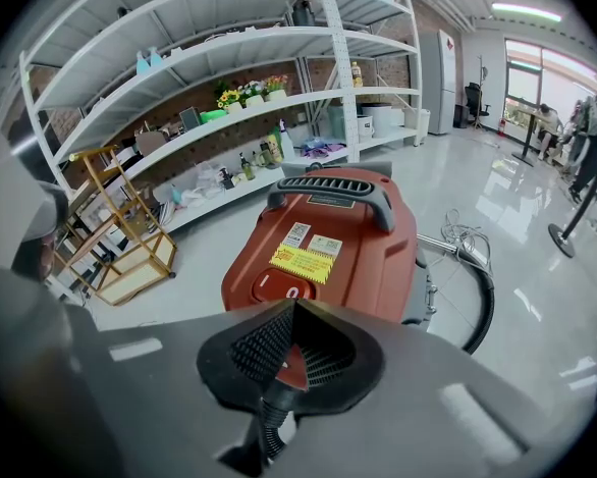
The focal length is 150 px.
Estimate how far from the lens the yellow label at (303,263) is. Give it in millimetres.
approx. 135 millimetres
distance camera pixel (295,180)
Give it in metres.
approx. 0.156 metres
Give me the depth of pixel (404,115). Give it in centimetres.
approx. 116.5 centimetres
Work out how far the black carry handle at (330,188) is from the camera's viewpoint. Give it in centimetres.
approx. 13.7 centimetres
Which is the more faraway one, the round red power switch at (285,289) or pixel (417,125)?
pixel (417,125)
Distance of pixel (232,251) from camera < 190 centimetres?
yep
